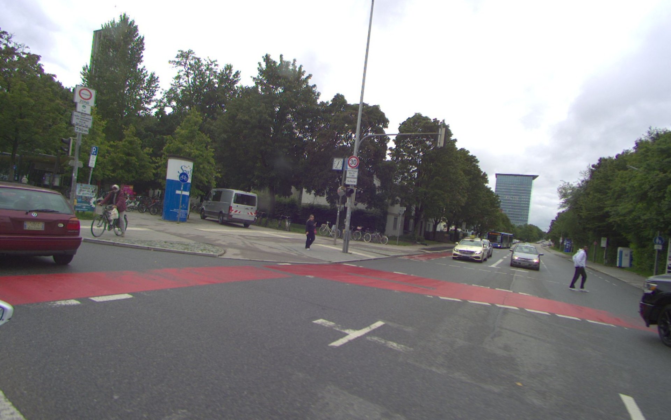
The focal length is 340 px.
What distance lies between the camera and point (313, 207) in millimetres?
40016

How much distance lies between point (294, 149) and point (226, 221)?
10.8 meters

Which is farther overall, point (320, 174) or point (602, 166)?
point (602, 166)

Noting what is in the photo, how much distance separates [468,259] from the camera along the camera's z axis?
2225 centimetres

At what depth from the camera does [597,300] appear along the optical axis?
11.6 meters

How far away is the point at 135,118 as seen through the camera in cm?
4092

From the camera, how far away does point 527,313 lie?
7.77 metres

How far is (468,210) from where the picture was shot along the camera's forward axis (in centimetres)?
4976

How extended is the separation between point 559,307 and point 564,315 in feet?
3.98

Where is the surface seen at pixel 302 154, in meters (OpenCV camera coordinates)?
(-3.14, -5.61, 30.91)

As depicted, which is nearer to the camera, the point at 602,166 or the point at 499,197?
the point at 602,166

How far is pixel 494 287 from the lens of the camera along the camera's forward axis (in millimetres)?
11504

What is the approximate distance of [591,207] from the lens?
40356 mm

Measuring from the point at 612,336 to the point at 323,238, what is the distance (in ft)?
60.3

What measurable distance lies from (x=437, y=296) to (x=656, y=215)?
19436 mm

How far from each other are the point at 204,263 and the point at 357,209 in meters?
29.0

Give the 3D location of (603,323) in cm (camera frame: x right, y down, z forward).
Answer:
(613, 230, 794)

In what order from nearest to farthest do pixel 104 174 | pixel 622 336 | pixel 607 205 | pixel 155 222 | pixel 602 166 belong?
pixel 622 336 < pixel 155 222 < pixel 104 174 < pixel 607 205 < pixel 602 166

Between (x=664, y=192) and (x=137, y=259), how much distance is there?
2591 centimetres

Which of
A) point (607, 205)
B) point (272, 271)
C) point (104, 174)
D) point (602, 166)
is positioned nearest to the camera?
point (272, 271)

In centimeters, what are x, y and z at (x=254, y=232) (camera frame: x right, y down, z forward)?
(-482, 76, 2019)

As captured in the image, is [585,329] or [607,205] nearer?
[585,329]

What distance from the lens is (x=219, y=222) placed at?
23.8 m
